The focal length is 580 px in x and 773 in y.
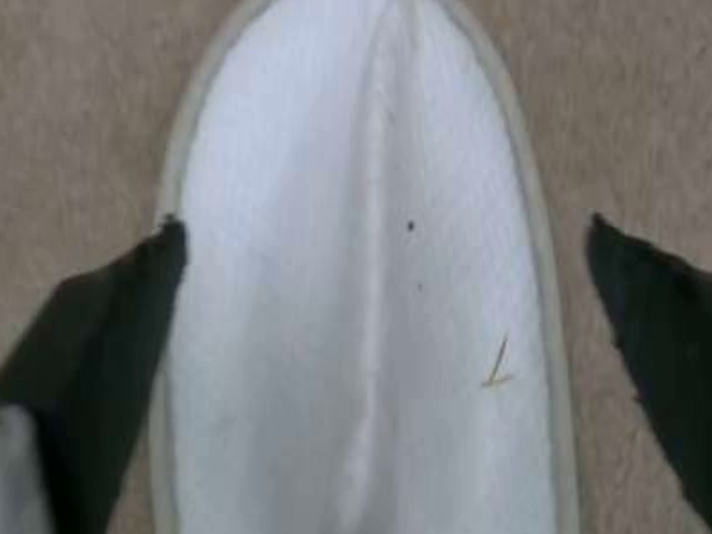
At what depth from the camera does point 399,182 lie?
16.6 cm

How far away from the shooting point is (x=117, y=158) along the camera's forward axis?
18.1 cm

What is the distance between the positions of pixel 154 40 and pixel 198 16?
0.016 m

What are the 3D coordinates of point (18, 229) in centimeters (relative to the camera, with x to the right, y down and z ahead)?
(-10.3, -0.9, 17.4)

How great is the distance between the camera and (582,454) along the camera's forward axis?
0.525ft

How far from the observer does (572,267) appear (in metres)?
0.174

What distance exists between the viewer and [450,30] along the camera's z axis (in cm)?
17.9

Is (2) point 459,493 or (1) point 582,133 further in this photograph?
(1) point 582,133

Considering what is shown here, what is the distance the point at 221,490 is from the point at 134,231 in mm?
66

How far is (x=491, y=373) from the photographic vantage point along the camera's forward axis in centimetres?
15.8

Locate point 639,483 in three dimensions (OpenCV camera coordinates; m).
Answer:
(0.076, 0.043, 0.158)

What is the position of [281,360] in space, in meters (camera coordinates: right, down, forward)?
(-0.020, 0.019, 0.158)

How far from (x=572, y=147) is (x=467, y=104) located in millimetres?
37

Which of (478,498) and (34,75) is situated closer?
(478,498)

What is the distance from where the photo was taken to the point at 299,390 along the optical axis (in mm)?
156

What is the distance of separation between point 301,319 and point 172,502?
50 mm

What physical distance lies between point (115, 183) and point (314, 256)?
6.8 centimetres

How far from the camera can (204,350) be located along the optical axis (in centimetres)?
15.8

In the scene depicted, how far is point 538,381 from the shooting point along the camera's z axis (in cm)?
16.0

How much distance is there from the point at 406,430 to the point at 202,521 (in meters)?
0.056
